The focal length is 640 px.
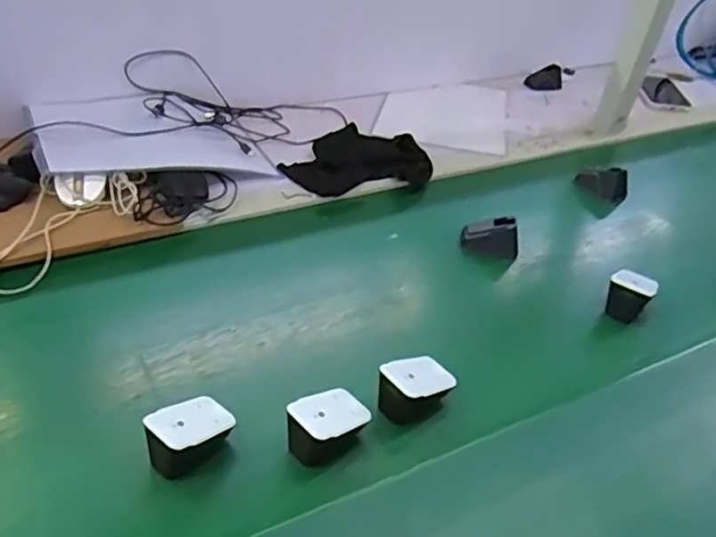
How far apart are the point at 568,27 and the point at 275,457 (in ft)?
3.831

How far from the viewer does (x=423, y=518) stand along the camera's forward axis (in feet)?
1.638

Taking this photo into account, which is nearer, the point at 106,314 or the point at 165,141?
the point at 106,314

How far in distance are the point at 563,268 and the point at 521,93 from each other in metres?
0.467

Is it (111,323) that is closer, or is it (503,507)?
(503,507)

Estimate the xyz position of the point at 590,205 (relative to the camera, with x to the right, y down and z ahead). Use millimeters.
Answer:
(329, -89, 935)

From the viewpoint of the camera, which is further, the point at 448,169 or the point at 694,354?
the point at 448,169

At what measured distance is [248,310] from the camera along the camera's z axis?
26.82 inches

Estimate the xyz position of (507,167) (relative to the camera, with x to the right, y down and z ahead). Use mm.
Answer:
(224, -152, 980)

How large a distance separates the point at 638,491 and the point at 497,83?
87.9 cm

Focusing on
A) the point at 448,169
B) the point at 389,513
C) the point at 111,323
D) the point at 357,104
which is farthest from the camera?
the point at 357,104

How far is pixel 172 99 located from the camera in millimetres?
940

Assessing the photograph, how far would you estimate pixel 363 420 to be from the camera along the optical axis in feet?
1.743

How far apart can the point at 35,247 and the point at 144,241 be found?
0.116m

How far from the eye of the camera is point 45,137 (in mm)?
789

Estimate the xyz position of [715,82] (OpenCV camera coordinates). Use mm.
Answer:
(738, -385, 1383)

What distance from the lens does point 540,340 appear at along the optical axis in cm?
86.1

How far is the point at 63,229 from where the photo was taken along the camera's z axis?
706mm

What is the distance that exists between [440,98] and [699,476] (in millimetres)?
758

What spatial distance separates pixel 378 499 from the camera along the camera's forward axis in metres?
0.496

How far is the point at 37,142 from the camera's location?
767mm

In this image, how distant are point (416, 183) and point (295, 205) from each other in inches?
7.19

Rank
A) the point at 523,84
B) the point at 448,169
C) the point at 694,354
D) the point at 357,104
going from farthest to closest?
1. the point at 523,84
2. the point at 357,104
3. the point at 448,169
4. the point at 694,354
